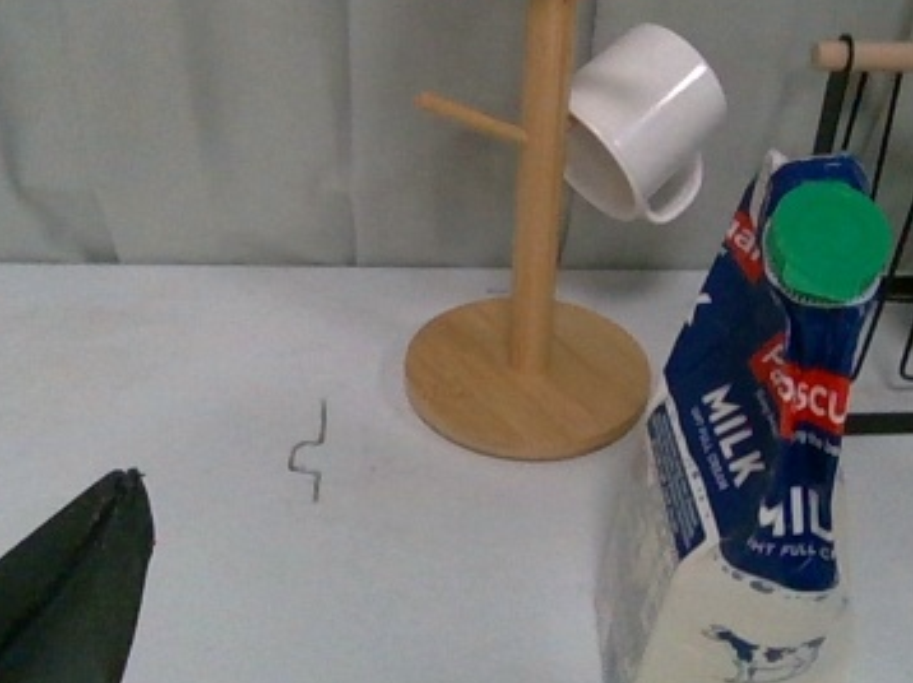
Is the green cap at x=830, y=233 the wrong answer to 'which is more to the right in this image, the green cap at x=830, y=233 or the white cup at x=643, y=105?'
no

If you pull the green cap at x=830, y=233 toward the centre of the photo, on which side of it are you, left or right?
left

Reading the image from its top edge downward, does the wooden mug tree come before the white cup?
no

If both were equally far from the lens, would the green cap at x=830, y=233 block less of the view behind it than the white cup?
yes

Which statement about distance from the camera is true: the white cup is nearer or the green cap at x=830, y=233 is nearer?
the green cap is nearer

Which of the green cap at x=830, y=233 or the white cup survives longer if the picture is cropped downward from its top?
the green cap

